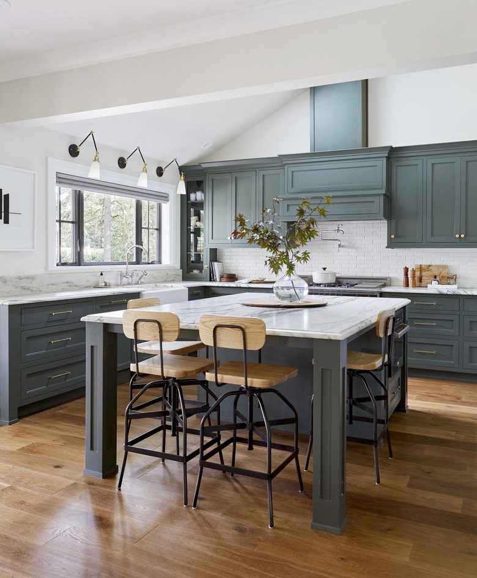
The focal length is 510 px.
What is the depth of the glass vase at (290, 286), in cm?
368.4
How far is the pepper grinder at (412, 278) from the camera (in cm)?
601.8
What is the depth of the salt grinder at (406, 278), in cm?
604.7
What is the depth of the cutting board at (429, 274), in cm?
605.9
